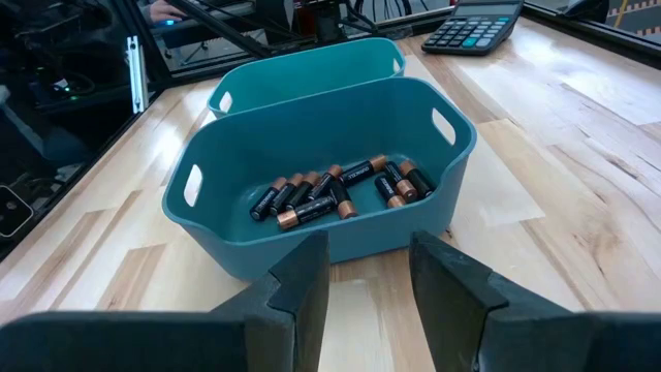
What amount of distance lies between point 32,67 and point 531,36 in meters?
0.93

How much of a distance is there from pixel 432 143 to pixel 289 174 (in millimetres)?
138

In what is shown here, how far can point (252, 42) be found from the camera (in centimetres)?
65.8

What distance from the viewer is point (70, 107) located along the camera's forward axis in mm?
694

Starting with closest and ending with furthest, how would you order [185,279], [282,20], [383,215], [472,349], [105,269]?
[472,349]
[383,215]
[185,279]
[105,269]
[282,20]

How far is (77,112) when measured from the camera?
2.298 feet

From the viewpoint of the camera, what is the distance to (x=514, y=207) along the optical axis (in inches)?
10.24

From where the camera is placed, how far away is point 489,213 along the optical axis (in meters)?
0.26

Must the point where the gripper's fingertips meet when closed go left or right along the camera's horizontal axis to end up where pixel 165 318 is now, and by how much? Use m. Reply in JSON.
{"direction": "left", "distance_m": 0.029}

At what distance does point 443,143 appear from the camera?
0.26 m

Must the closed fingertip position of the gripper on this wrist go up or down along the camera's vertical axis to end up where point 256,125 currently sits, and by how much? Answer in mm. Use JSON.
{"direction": "up", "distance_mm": 77}

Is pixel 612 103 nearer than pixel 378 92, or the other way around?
pixel 378 92

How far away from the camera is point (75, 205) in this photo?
0.39 m

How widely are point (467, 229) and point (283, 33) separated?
2.872ft

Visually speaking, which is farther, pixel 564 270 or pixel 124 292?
pixel 124 292

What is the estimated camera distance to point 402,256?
0.24 metres

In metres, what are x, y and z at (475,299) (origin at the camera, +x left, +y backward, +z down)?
(-0.027, -0.063, 0.021)

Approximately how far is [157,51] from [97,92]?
6.83 inches

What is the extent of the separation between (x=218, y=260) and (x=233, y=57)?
1.994 ft

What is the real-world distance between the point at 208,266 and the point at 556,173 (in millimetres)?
299

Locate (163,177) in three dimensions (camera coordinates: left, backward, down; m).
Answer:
(0.205, -0.404, -0.015)

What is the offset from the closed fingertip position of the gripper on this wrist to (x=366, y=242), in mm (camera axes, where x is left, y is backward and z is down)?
(-11, -117, 17)

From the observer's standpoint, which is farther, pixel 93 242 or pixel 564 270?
pixel 93 242

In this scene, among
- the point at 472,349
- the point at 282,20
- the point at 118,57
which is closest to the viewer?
the point at 472,349

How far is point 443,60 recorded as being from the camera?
1.755 ft

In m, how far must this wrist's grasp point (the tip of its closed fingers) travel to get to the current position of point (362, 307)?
0.12

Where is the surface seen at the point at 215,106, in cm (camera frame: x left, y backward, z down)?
(12.6, -35.7, -8.8)
